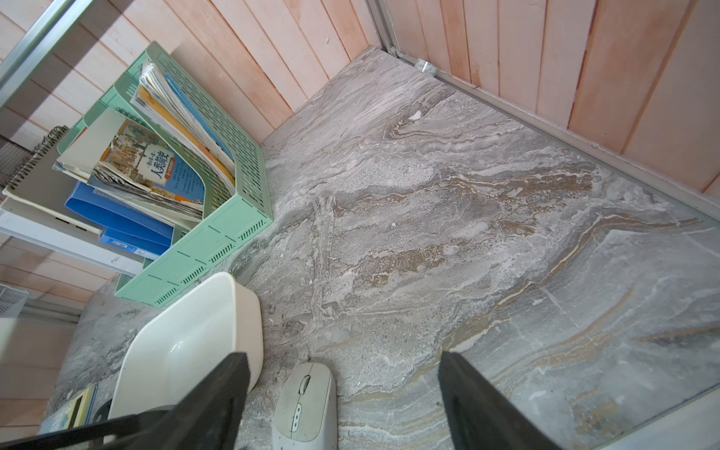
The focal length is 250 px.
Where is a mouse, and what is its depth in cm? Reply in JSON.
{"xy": [306, 410], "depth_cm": 26.1}
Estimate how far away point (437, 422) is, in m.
0.226
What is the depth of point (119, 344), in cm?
57.8
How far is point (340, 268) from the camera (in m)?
0.358
